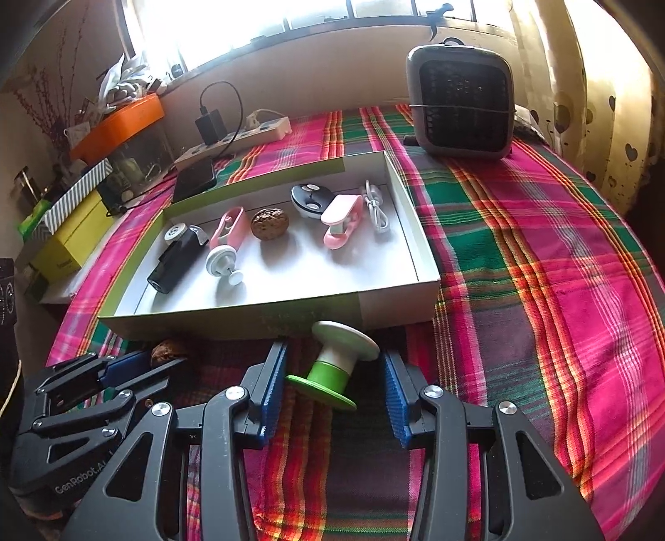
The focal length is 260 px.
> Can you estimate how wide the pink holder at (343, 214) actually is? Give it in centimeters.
2.5cm
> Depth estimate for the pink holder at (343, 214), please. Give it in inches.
The pink holder at (343, 214) sits about 6.5in away.
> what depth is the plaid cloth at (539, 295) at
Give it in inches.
That's 4.8in.
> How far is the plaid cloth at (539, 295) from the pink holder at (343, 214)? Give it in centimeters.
It's about 14.0cm.
